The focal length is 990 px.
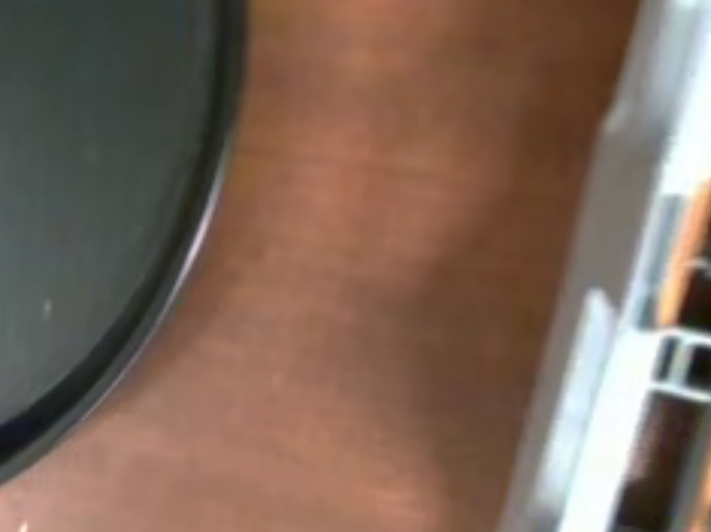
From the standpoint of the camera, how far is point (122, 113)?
0.31 meters

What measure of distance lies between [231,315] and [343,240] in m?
0.04

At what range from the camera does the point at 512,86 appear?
28.5cm

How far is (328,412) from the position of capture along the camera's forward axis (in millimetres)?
314

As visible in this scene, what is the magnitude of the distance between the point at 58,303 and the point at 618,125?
18.5cm

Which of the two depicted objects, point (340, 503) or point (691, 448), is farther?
point (340, 503)

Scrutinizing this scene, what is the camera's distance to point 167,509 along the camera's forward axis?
332 mm

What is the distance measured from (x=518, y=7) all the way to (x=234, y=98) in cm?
8.8

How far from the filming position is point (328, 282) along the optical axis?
0.31 metres

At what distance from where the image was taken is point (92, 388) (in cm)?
30.7

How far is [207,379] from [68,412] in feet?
0.15

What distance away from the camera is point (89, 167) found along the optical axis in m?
0.31

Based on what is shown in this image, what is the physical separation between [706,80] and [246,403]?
0.19m

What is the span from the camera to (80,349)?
0.32 m

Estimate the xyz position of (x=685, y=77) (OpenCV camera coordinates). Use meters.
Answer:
(0.061, -0.035, 0.179)

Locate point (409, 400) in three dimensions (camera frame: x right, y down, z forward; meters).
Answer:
(0.017, 0.042, 0.308)

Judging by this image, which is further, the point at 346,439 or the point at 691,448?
the point at 346,439

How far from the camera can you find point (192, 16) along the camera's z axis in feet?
0.97

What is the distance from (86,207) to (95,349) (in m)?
0.05

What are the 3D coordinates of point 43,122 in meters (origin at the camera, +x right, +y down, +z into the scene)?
(-0.099, -0.046, 0.312)
